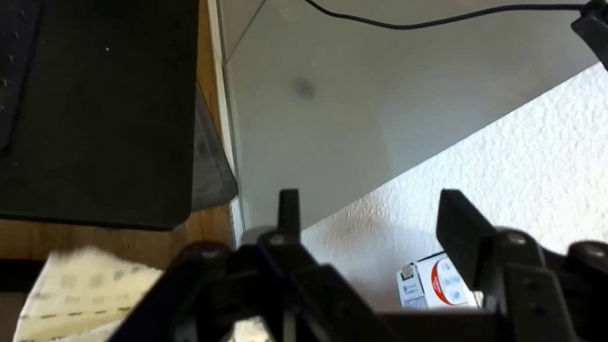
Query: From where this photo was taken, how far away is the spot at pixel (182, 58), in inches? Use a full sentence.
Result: The spot at pixel (182, 58) lies at roughly 18.4 in from the camera.
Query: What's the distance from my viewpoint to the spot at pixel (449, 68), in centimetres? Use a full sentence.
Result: Looking through the camera, the spot at pixel (449, 68) is about 63.2 cm away.
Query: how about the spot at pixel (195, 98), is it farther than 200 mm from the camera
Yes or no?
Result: Yes
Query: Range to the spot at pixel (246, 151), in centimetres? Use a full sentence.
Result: The camera sees the spot at pixel (246, 151) at a depth of 137.2 cm.
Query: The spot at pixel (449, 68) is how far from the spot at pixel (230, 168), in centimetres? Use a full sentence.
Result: The spot at pixel (449, 68) lies at a distance from the spot at pixel (230, 168) of about 94.1 cm.
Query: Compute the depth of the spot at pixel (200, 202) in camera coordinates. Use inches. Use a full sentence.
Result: Along the camera's viewing axis, the spot at pixel (200, 202) is 53.0 in out.
